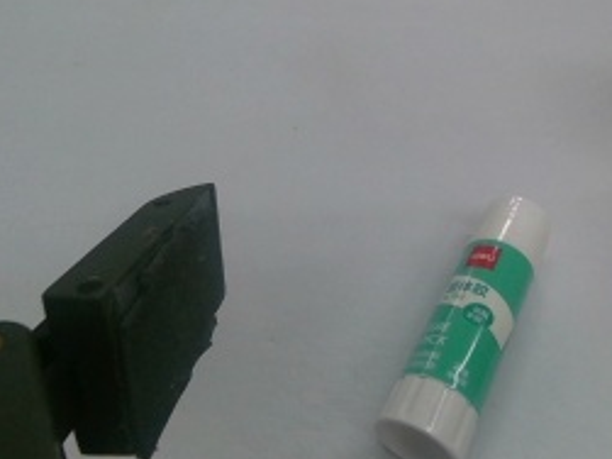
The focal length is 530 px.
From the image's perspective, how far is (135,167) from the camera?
217 millimetres

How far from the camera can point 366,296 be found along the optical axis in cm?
18.5

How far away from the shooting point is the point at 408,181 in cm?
22.1

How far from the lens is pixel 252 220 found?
20.3 cm

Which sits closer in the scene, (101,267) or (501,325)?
(101,267)

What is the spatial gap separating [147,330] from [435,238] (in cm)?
14.8

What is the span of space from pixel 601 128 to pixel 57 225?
25.1 cm

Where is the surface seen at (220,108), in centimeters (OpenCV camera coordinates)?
(-3.8, -5.5, 24.3)

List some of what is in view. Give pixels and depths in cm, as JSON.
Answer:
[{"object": "glue stick", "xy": [464, 330], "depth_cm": 15.1}]

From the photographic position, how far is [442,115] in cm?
25.0

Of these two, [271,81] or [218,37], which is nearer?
[271,81]

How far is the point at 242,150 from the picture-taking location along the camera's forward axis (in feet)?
0.743

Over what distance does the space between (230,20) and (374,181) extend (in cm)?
13.6

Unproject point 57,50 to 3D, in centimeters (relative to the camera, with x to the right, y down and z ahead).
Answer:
(-11.6, -8.5, 26.1)

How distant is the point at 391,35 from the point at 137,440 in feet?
0.883

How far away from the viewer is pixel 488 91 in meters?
0.267

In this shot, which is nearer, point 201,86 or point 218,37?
point 201,86

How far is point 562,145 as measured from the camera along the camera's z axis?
0.244 m
